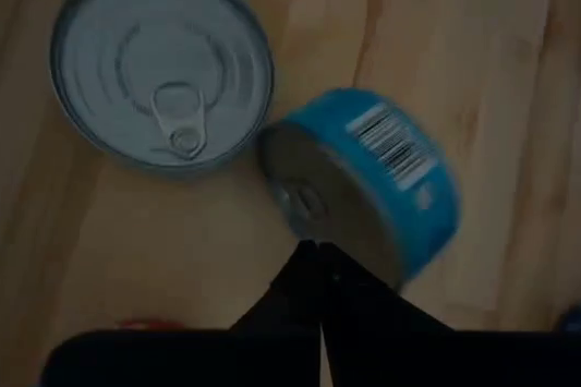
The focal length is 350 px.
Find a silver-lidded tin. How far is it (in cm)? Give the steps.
Location: (161, 64)
Edge pixels: (55, 87), (271, 87)
Size in pixels = 271 - 55 = 216 px
Physical size ≈ 8.3 cm
Depth = focal length · physical size / size in pixels = 350 · 8.3 / 216 = 13.4 cm
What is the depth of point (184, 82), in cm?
14.3
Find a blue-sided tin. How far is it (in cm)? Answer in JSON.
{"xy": [355, 168], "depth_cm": 11.1}
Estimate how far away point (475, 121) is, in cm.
23.1
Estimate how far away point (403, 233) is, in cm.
11.1
